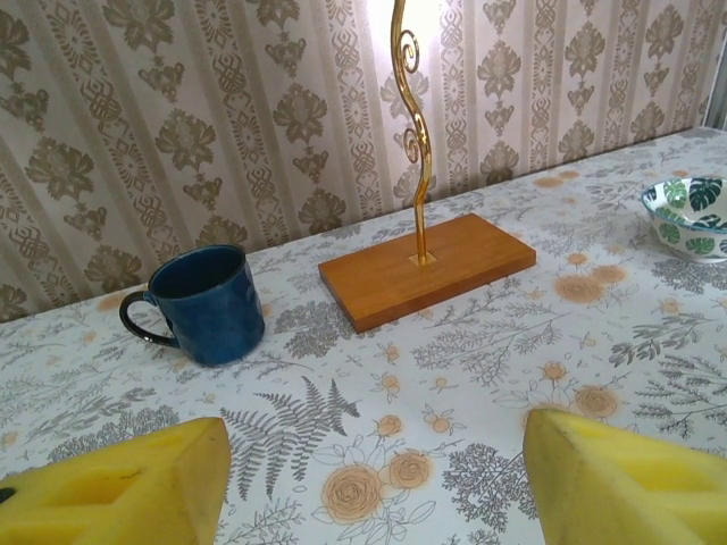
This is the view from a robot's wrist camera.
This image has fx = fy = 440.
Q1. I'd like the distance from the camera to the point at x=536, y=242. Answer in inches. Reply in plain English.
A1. The estimated depth of the point at x=536, y=242 from the camera is 20.4 inches.

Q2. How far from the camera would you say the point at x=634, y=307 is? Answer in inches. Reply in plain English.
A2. The point at x=634, y=307 is at a depth of 15.8 inches.

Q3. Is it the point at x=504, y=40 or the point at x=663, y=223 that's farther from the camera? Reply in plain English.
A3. Between the point at x=663, y=223 and the point at x=504, y=40, the one that lies farther from the camera is the point at x=504, y=40.

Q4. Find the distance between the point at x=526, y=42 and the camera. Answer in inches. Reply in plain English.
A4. In this image, the depth of the point at x=526, y=42 is roughly 23.6 inches.

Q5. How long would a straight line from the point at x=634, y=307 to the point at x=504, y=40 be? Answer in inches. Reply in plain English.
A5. The point at x=634, y=307 and the point at x=504, y=40 are 15.6 inches apart.

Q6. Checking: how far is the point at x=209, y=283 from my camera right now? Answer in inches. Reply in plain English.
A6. The camera's distance to the point at x=209, y=283 comes out to 17.4 inches.

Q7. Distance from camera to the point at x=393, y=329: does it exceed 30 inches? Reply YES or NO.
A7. NO.

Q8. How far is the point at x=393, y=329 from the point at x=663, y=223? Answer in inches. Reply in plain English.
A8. The point at x=663, y=223 lies at a distance from the point at x=393, y=329 of about 11.0 inches.

